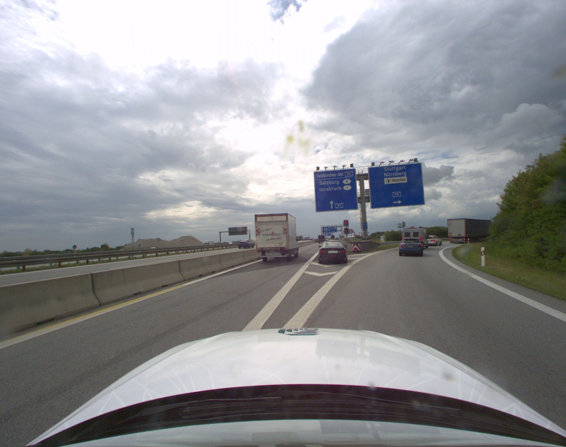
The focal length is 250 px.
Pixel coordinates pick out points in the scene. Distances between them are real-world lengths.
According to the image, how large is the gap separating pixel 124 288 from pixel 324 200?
29181mm

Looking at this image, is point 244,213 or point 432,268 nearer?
point 432,268

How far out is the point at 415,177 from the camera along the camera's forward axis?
32031 mm

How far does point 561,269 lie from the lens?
9.32 meters

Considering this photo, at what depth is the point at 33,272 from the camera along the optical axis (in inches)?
595

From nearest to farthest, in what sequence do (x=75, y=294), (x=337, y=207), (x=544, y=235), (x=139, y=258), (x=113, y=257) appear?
(x=75, y=294) < (x=544, y=235) < (x=113, y=257) < (x=139, y=258) < (x=337, y=207)

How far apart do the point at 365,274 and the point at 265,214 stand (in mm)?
7658

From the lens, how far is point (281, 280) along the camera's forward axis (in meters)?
9.07

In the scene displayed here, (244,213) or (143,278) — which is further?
(244,213)

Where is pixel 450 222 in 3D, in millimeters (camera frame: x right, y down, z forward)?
(27642, -149, 39187)

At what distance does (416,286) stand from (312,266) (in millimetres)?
6487

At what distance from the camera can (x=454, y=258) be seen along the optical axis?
52.9 ft

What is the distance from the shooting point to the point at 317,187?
34.2 meters

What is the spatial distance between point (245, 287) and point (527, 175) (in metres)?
23.9

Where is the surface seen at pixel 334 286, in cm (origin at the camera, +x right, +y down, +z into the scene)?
(160, 192, 749)

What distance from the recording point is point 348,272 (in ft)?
34.2

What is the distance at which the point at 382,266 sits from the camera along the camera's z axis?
40.1 feet

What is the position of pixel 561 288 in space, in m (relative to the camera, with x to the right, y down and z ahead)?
(7.00, 1.60, 5.76)

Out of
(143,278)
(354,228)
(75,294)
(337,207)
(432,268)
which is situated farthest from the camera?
(354,228)

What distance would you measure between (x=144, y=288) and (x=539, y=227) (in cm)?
2161

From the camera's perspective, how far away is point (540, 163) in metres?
17.0

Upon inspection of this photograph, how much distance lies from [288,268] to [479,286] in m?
7.86

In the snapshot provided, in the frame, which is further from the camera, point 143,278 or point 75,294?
point 143,278
